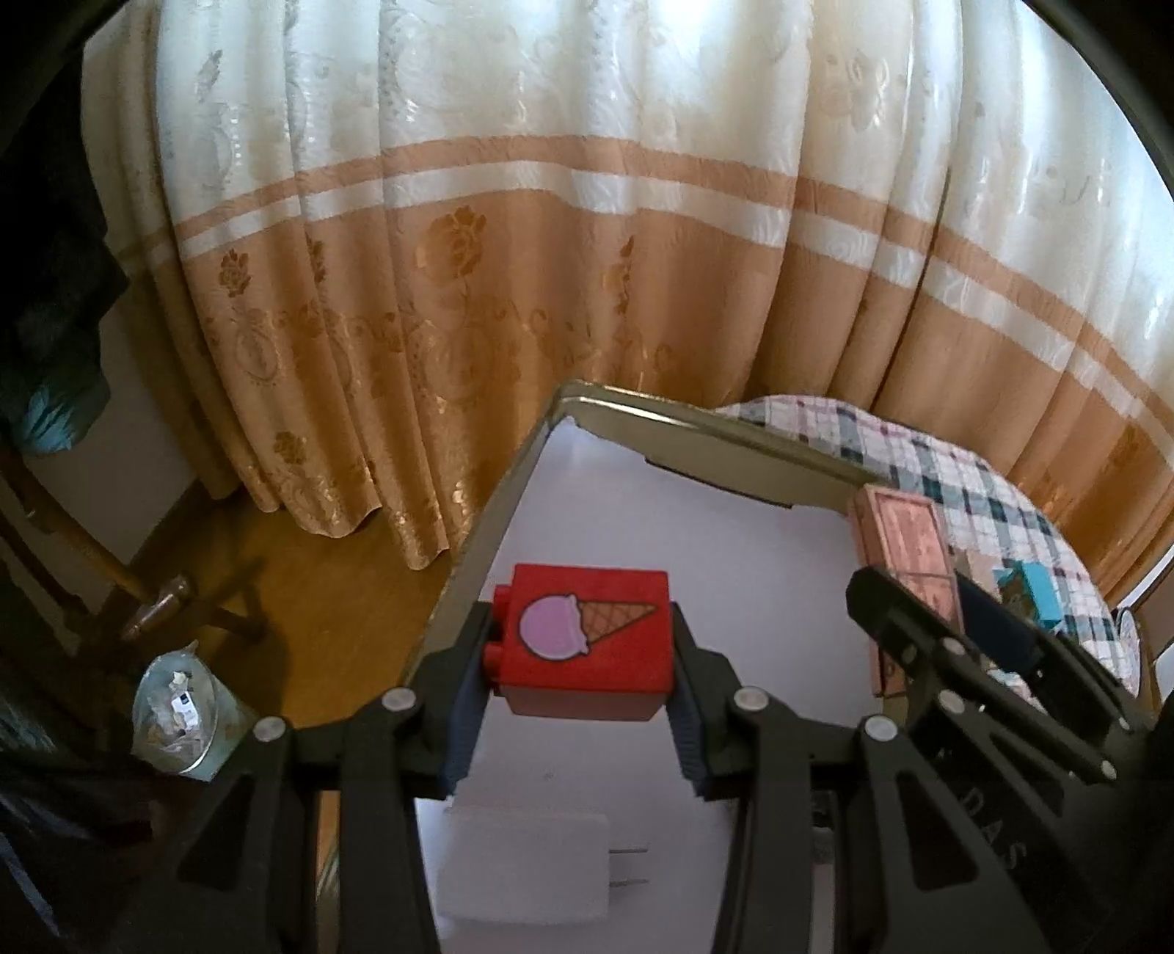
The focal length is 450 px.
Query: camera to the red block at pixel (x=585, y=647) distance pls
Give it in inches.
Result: From the viewpoint of this photo, the red block at pixel (x=585, y=647) is 4 inches away.
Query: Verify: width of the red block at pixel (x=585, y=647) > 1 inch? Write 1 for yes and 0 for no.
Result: 1
